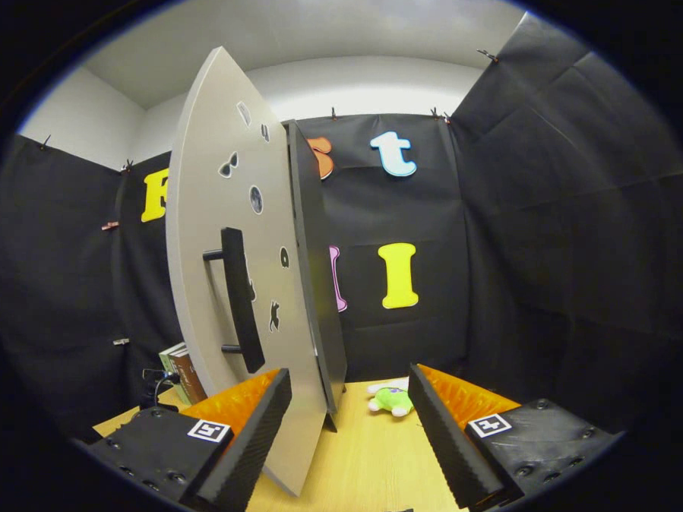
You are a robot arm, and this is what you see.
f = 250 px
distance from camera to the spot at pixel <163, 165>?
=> 94.3 centimeters
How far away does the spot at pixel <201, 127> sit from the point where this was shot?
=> 17.0 centimeters
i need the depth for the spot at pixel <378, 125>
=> 98.1 centimeters
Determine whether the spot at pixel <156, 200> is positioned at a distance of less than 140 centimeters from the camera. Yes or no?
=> Yes
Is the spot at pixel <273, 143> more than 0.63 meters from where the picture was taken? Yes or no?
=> No
